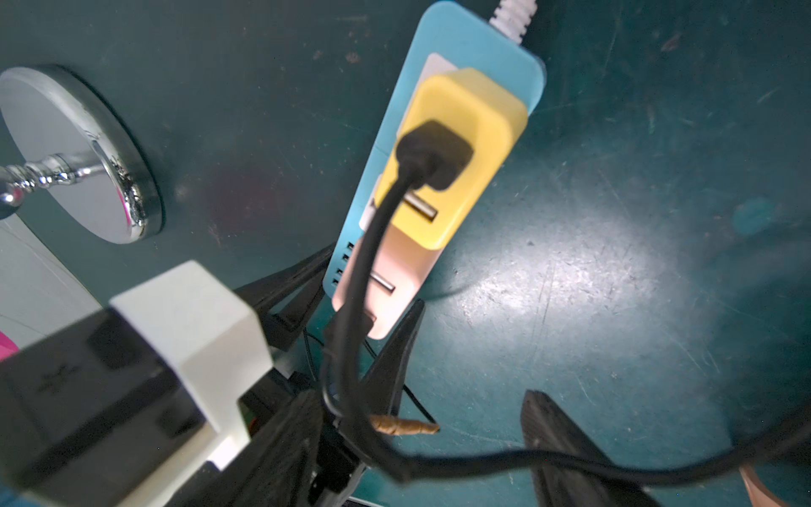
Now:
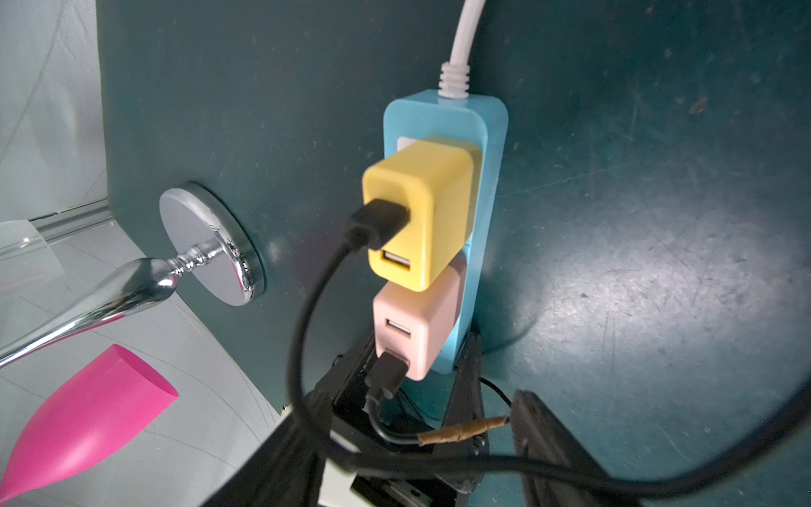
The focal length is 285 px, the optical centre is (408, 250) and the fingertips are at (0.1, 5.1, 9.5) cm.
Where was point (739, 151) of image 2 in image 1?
[694, 98]
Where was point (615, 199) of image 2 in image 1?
[578, 139]
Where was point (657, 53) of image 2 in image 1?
out of view
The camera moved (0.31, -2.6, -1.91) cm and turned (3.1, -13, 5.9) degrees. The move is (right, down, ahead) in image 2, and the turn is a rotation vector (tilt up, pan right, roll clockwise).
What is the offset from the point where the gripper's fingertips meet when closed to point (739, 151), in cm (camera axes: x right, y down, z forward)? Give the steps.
Match in image 1: (694, 98)
Lens distortion: small
Without the rotation = (694, 98) rotated by (-3.1, 13, -5.9) degrees = (825, 34)
Disparity in y = 34 - 151 = -117 px
Pixels from centre = 34 - 250 = -216 px
Depth = (focal length * move down - pixels from centre * move ahead) / disparity = (285 * (-2.6) - (-216) * (-1.91)) / (-117) = (-741 - 412.56) / (-117) = -1153.56 / (-117) = 9.9 cm
Right of the camera ~ 11.6 cm
Down from the camera ~ -3.2 cm
From the fingertips = (right, down, depth) - fingertips = (11.6, -3.2, 9.9) - (0.1, 5.1, 9.5) = (11.5, -8.3, 0.4) cm
Between the fingers? no
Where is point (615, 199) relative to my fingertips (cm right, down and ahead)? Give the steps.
Match in image 1: (578, 139)
Lens distortion: small
Without the rotation = (578, 139) rotated by (-3.1, 13, -5.9) degrees = (661, 115)
Disparity in y = 115 - 199 = -84 px
Pixels from centre = 115 - 250 = -135 px
Depth = (focal length * move down - pixels from centre * move ahead) / disparity = (285 * (-2.6) - (-135) * (-1.91)) / (-84) = (-741 - 257.85) / (-84) = -998.85 / (-84) = 11.9 cm
Right of the camera = (x - centre x) * depth / focal length = (615 - 408) * 11.9 / 285 = 8.6 cm
Down from the camera = (y - centre y) * depth / focal length = (199 - 250) * 11.9 / 285 = -2.1 cm
From the fingertips = (right, down, depth) - fingertips = (8.6, -2.1, 11.9) - (0.1, 5.1, 9.5) = (8.5, -7.2, 2.4) cm
Between the fingers? no
